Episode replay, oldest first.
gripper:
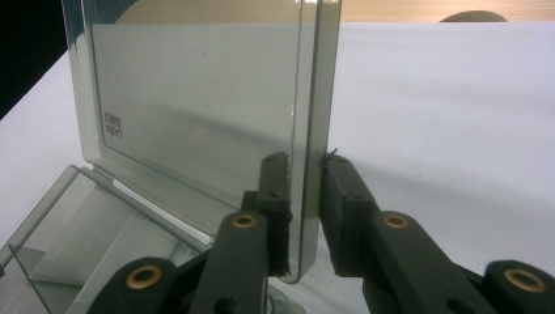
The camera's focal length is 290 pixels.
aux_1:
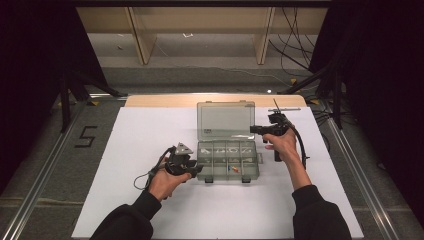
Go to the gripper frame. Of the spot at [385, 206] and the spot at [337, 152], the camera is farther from the spot at [337, 152].
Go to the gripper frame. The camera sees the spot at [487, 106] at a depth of 0.154 m.
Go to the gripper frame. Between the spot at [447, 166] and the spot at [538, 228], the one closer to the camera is the spot at [538, 228].
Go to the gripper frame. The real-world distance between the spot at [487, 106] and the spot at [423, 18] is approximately 0.113 m.
